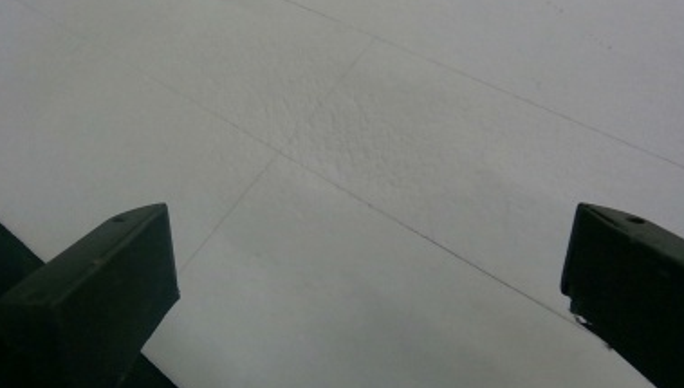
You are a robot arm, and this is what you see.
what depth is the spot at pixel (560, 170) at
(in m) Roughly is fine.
0.18 m

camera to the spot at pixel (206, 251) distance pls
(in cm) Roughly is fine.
18 cm

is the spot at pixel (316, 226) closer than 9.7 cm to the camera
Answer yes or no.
no

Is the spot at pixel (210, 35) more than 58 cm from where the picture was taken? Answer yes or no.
no

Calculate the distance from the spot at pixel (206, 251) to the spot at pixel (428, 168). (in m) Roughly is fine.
0.11 m

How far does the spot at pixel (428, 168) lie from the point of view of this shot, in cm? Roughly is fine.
19 cm

